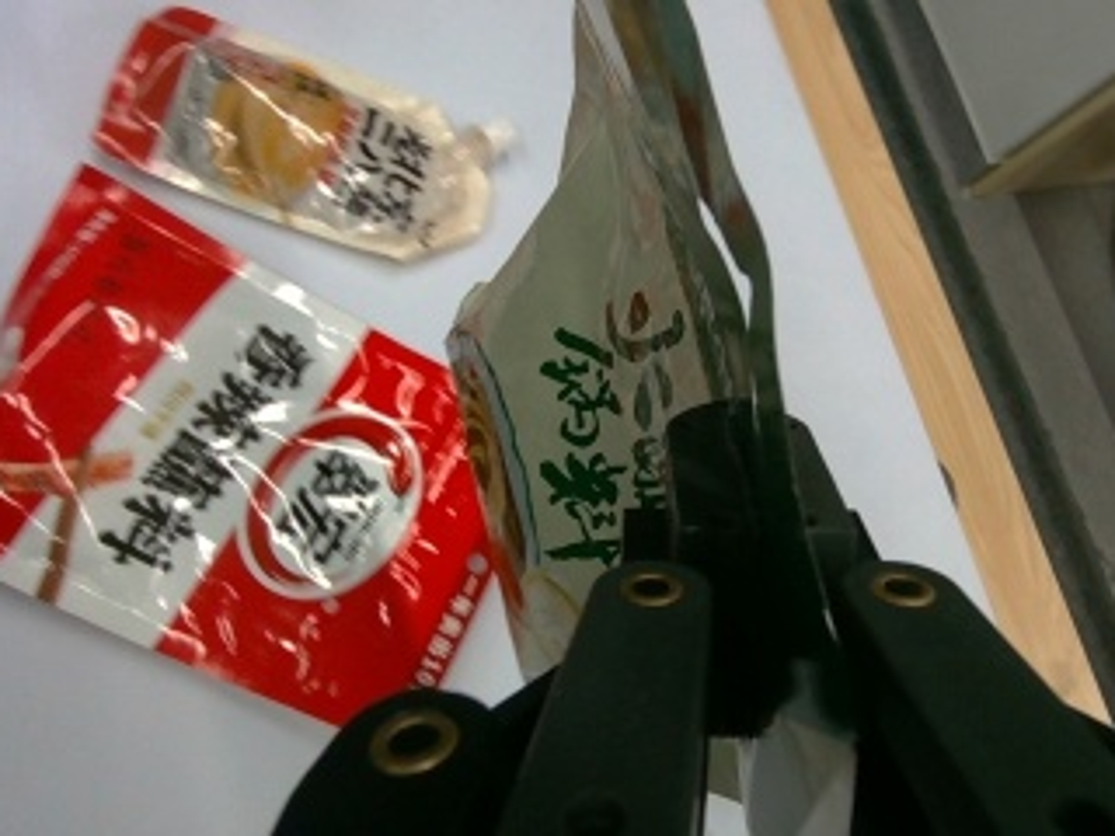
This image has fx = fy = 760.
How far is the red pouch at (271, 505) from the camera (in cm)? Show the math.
Actual span ≈ 19.5 cm
Edges: (4, 353), (467, 617)
Span in the image = √((467 - 4)² + (617 - 353)²) = 533 px
Depth = focal length · actual span / span in the image = 760 · 19.5 / 533 = 27.8 cm
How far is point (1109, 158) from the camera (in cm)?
160.9
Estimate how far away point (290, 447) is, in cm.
31.7
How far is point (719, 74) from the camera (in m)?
0.492
